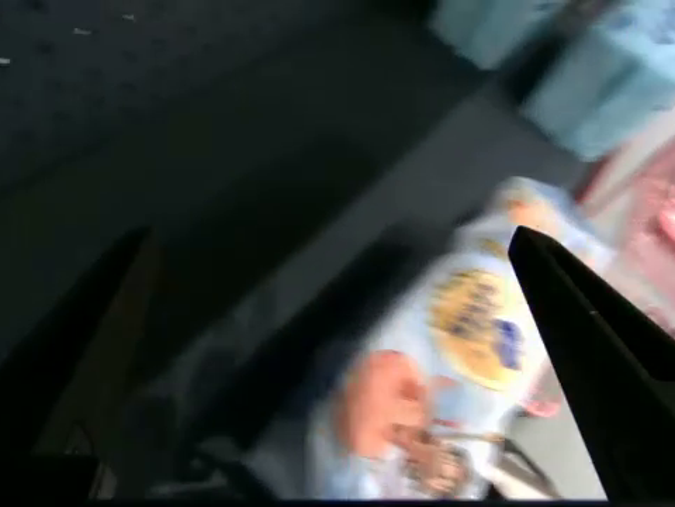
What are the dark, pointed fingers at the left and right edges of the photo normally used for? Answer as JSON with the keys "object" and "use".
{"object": "gripper fingers", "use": "grasping and holding objects"}
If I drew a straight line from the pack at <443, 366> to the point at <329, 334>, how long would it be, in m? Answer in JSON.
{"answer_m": 0.119}
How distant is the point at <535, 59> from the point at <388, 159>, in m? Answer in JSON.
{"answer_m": 0.259}
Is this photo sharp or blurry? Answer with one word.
Blurry
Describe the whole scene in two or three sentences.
The view is blurry, with dark gripper fingers at the left and right edges. A pale blue item printed with colourful cartoon-like pictures lies at the lower right, with light blue items and something pink near the upper right. The left side is mostly a dark, shadowy surface.
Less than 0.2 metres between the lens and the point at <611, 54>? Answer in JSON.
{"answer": false}
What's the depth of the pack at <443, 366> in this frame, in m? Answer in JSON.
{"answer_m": 0.202}
